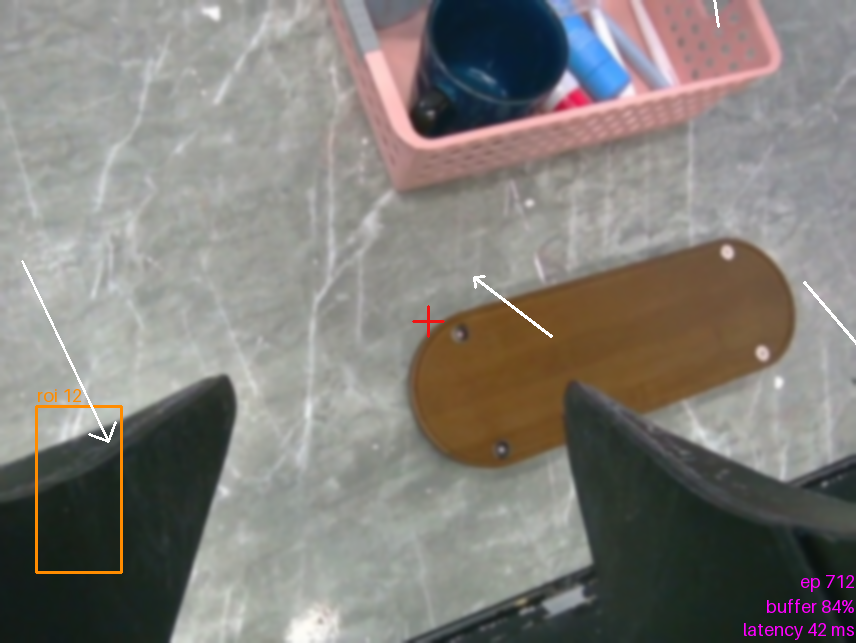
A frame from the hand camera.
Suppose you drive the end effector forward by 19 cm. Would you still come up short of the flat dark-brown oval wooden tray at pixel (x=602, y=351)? No.
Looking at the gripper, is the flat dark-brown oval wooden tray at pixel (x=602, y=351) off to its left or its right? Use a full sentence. To reach the flat dark-brown oval wooden tray at pixel (x=602, y=351), the hand has to go right.
